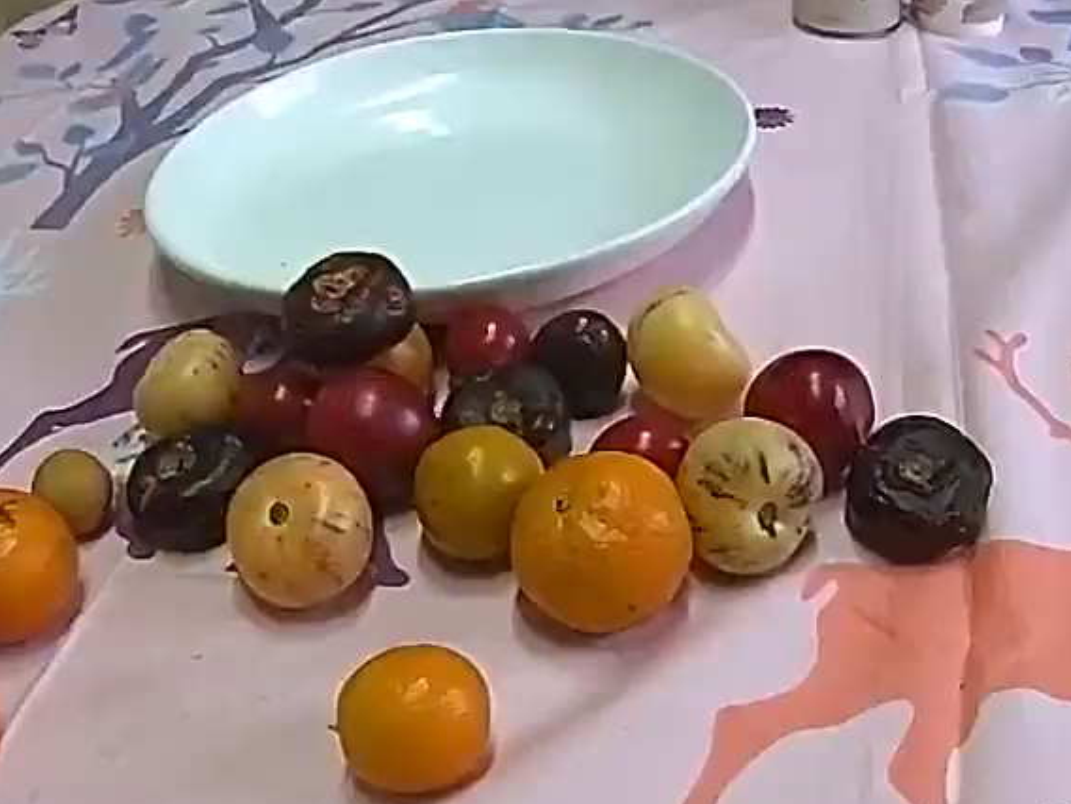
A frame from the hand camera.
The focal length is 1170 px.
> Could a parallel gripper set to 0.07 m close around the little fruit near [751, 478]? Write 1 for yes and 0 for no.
1
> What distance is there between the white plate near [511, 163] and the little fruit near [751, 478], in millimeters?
262 mm
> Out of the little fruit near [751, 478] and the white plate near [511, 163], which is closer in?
The little fruit
